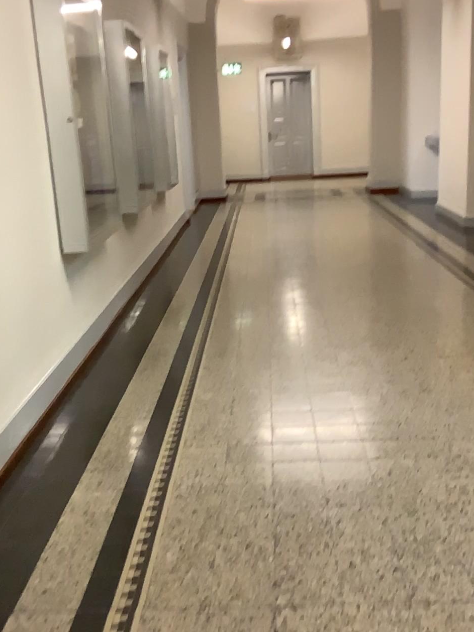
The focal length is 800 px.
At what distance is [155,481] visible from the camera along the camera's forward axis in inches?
129

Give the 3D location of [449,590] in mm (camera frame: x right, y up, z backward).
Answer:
(644, -833, -2414)

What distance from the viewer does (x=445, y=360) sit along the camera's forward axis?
4.58 meters

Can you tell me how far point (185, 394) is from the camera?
430 cm

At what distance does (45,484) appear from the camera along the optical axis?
330 cm

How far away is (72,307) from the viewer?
15.2 feet

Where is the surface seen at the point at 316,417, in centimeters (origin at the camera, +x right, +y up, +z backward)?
(39, -49, -387)

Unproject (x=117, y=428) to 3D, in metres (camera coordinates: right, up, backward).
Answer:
(-0.58, -0.55, -3.87)

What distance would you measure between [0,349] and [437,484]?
1947mm

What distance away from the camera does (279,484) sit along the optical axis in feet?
10.4

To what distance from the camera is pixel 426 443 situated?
137 inches

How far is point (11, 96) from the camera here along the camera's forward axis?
381cm

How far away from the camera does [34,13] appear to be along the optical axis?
162 inches
